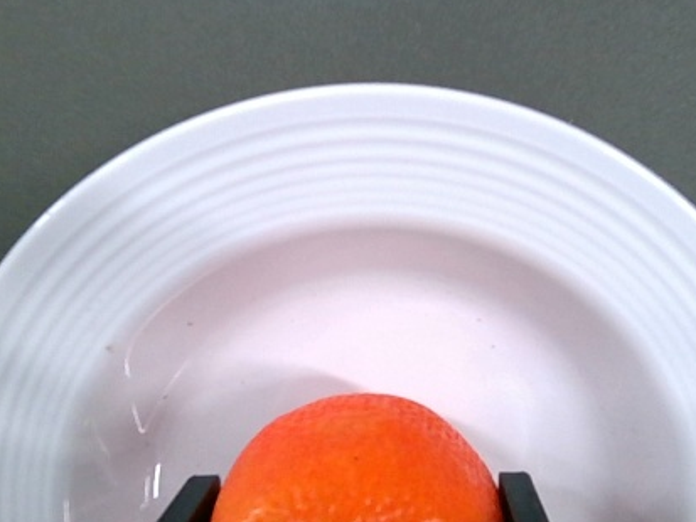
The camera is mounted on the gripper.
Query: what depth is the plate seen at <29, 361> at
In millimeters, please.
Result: About 158 millimeters.
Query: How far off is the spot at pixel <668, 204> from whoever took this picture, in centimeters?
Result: It's 14 centimeters away.
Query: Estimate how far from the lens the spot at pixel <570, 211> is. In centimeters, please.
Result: That's 15 centimeters.
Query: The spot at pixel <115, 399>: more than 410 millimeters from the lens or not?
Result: no
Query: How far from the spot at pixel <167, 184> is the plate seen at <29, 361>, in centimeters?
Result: Around 5 centimeters.
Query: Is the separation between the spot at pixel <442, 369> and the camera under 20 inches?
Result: yes
